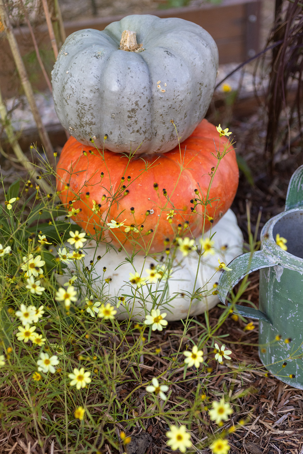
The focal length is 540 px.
the gray-blue pumpkin at (135, 83) range from camera - 80cm.
the gray-blue pumpkin at (135, 83) span across - 26cm.
approx. length of the white pumpkin at (173, 283) - 31cm.
the orange pumpkin at (147, 190) len - 29cm.
